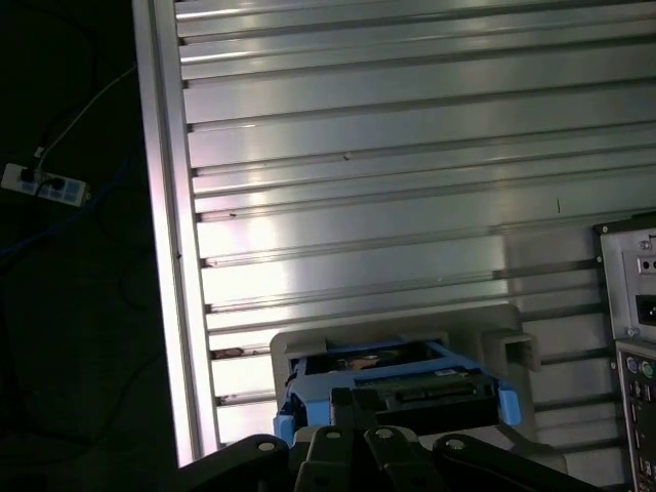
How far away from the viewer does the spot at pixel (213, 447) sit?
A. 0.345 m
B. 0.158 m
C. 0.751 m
A.
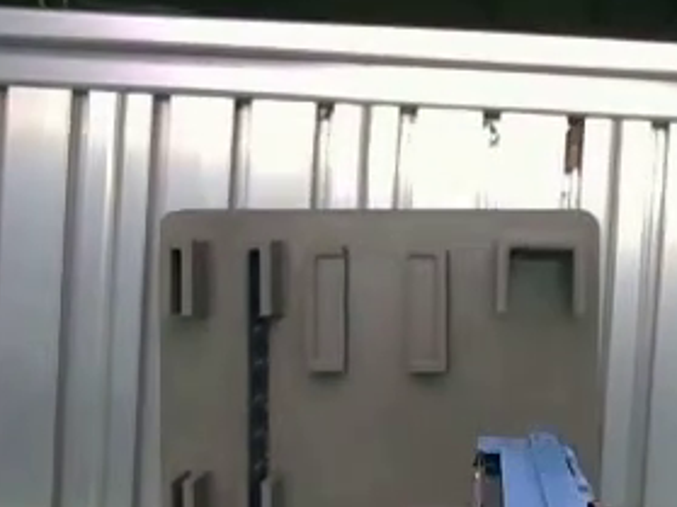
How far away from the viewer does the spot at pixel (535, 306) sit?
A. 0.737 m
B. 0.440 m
B.
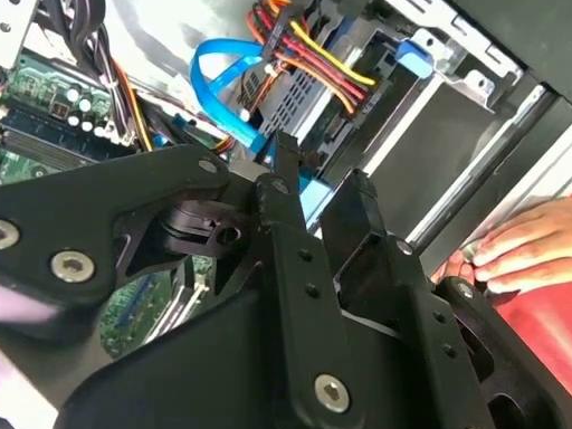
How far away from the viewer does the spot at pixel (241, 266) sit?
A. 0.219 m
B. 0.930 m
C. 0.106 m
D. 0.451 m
C.
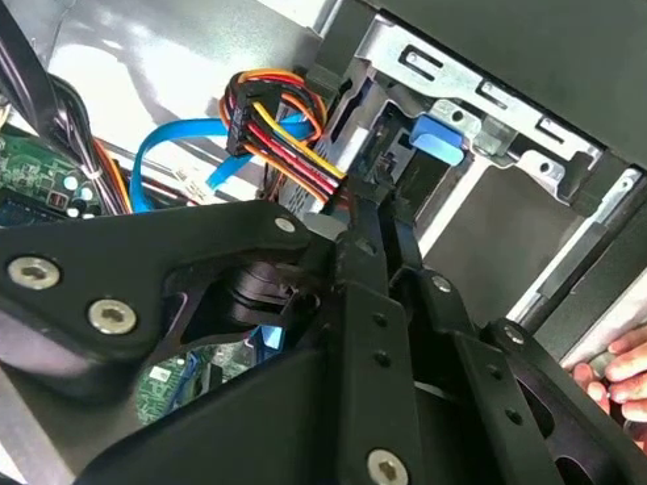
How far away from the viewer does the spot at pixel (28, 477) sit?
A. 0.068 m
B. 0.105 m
A.
